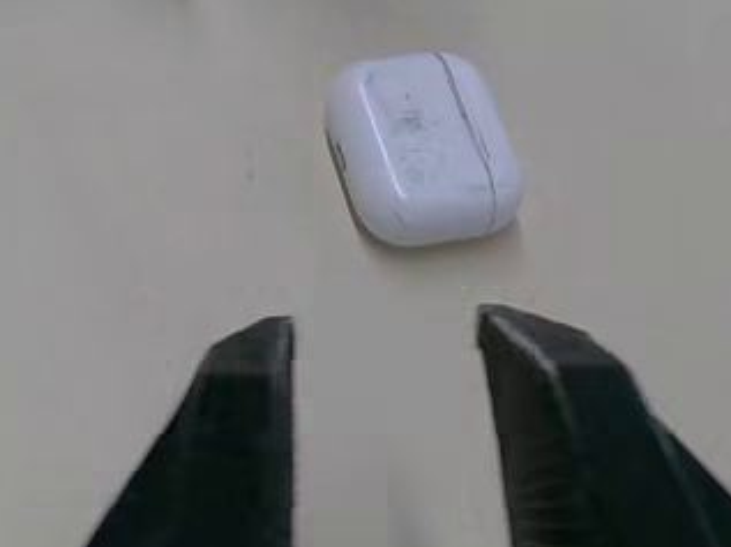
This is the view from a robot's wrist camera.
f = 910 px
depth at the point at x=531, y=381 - 0.080 metres
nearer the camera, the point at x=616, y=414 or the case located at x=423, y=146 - the point at x=616, y=414
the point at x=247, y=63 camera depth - 0.232 metres
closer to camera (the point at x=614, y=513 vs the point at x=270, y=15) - the point at x=614, y=513
